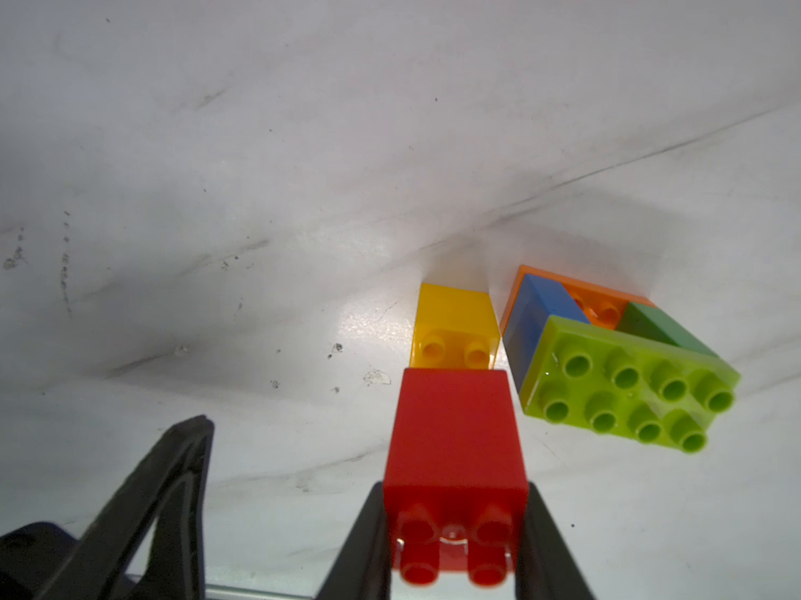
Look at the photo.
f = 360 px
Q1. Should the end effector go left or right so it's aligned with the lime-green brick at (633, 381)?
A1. right

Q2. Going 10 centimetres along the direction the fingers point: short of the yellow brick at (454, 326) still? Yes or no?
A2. no

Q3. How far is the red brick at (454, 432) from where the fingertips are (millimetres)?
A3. about 25 millimetres

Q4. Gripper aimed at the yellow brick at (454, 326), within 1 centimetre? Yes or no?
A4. no

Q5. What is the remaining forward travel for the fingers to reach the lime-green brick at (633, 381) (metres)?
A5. about 0.026 metres

